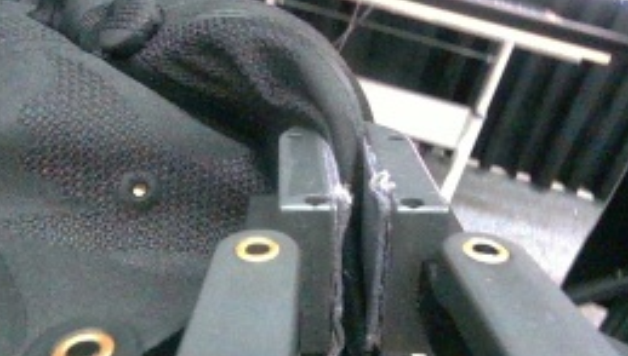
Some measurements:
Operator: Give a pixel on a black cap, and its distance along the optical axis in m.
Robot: (18,170), 0.131 m
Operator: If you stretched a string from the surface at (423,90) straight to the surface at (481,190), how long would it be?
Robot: 0.462 m
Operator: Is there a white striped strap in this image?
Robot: no
